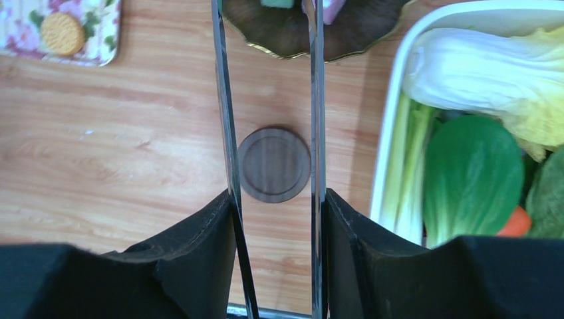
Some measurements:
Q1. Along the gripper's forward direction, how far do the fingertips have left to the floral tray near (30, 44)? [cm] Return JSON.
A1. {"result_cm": 25.4}

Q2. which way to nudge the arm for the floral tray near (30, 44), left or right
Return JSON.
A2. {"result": "left"}

